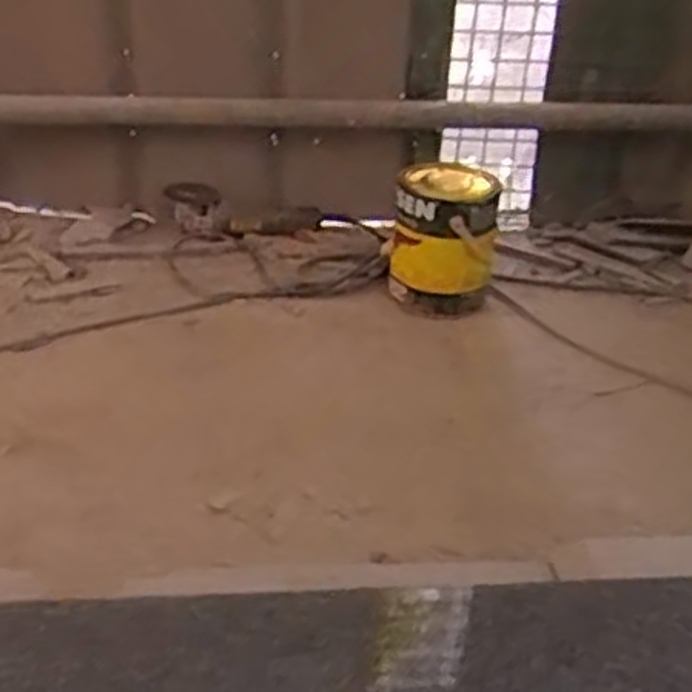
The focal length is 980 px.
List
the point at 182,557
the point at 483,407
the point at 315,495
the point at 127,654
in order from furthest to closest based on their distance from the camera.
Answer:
the point at 483,407 → the point at 315,495 → the point at 182,557 → the point at 127,654

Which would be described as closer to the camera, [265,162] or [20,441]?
[20,441]

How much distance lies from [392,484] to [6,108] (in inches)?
41.89

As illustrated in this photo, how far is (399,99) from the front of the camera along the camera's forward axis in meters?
1.802

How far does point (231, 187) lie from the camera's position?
1.835m

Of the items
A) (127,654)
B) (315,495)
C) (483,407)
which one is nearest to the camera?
(127,654)

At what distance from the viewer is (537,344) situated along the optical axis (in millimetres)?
1571

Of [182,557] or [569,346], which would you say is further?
[569,346]

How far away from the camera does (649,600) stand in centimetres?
83.4

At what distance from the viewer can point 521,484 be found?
4.261 feet

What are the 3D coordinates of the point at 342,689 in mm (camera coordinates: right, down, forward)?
(-2, 252, 725)

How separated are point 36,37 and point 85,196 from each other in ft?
0.966

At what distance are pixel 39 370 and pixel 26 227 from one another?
18.46 inches

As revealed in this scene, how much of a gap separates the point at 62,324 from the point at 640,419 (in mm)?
885

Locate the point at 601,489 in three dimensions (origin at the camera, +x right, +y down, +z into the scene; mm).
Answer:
(334, 187, 1284)

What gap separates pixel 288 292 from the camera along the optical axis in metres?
1.657

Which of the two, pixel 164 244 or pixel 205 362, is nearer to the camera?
pixel 205 362

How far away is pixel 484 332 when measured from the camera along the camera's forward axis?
1576mm

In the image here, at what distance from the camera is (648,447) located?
53.75 inches

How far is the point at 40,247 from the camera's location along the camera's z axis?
1.722 metres

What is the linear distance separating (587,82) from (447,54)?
27.1 cm

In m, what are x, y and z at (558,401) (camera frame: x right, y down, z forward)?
(0.316, 0.082, 1.461)

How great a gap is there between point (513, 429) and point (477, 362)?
14.7cm
